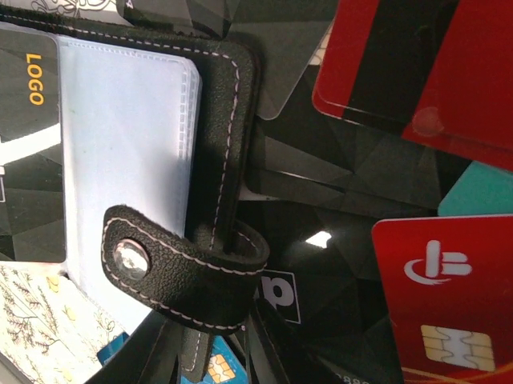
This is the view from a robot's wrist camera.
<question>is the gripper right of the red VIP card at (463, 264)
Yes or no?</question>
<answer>No.</answer>
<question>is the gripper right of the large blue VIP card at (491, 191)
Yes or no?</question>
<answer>No.</answer>
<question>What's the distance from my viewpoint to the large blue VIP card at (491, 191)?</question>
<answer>55 millimetres.</answer>
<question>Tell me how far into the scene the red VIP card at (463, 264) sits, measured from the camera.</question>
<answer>60 millimetres.</answer>
